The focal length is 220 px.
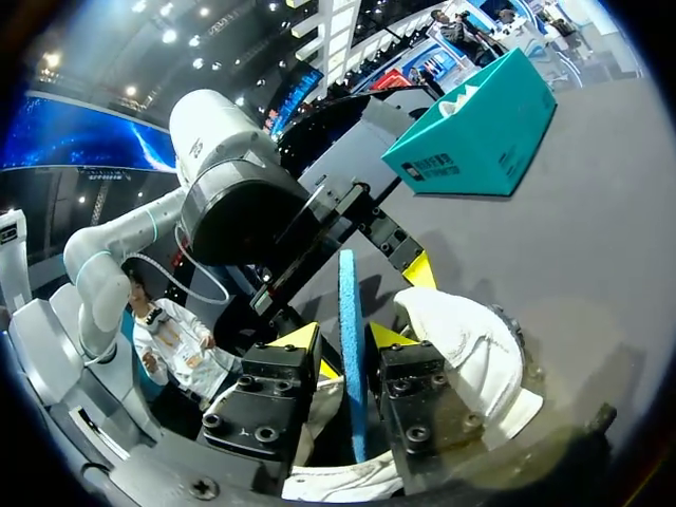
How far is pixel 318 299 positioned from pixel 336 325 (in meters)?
0.215

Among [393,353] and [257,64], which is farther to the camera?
[257,64]

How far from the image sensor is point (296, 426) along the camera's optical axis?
0.163 ft

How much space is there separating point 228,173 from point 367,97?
2796 millimetres

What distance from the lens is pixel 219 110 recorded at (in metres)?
0.184

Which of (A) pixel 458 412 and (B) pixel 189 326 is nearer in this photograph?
(A) pixel 458 412

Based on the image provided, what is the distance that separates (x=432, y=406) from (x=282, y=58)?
722.6 cm

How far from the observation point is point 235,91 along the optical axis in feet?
14.754

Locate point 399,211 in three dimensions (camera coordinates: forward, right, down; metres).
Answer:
(0.610, 0.159, -0.089)

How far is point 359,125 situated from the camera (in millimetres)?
2369

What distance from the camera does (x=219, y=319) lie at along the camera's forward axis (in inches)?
102.82

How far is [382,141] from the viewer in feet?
8.017

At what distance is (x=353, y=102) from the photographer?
229.1 centimetres

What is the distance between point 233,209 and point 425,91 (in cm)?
326.8

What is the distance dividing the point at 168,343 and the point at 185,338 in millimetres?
128

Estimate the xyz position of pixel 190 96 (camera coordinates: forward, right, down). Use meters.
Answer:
(0.198, -0.203, -0.196)

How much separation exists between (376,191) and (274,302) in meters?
2.537

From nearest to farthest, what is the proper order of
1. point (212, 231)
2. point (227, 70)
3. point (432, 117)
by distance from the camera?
1. point (212, 231)
2. point (432, 117)
3. point (227, 70)

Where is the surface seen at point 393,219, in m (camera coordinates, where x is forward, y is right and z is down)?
(0.610, 0.140, -0.068)

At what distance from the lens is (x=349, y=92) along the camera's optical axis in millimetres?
5541

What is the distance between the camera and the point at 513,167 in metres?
0.239

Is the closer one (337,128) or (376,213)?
(376,213)

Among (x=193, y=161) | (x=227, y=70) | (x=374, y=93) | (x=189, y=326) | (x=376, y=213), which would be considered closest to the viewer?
(x=376, y=213)
